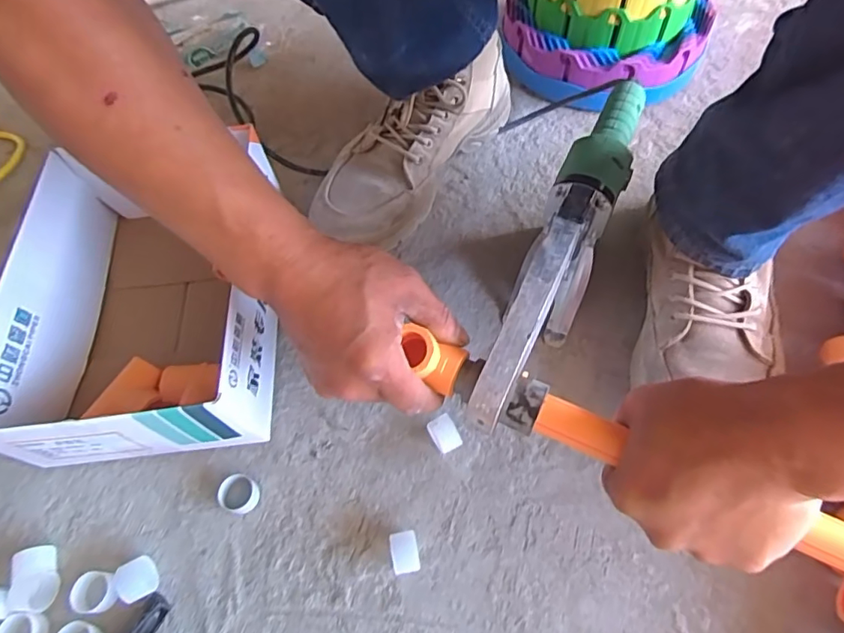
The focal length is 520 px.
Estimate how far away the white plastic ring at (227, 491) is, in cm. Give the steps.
Edge pixels: (216, 495), (260, 494)
Physical size ≈ 3.5 cm
Size in the image = √((260 − 216)² + (495 − 494)²) = 44 px
Depth = focal length × physical size / size in the image = 520 × 3.5 / 44 = 41.4 cm
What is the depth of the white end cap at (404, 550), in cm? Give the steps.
Edge pixels: (400, 531), (408, 573)
Physical size ≈ 3.1 cm
Size in the image = √((408 − 400)² + (573 − 531)²) = 43 px
Depth = focal length × physical size / size in the image = 520 × 3.1 / 43 = 37.5 cm
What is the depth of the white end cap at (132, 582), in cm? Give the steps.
Edge pixels: (114, 591), (157, 568)
Physical size ≈ 3.6 cm
Size in the image = √((157 − 114)² + (591 − 568)²) = 49 px
Depth = focal length × physical size / size in the image = 520 × 3.6 / 49 = 38.2 cm
